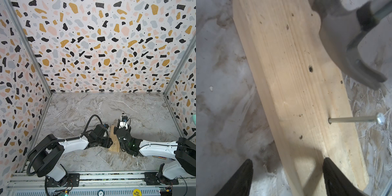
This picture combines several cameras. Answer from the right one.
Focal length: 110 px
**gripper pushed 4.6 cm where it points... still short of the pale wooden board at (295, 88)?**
no

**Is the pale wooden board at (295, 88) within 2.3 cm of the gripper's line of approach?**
no

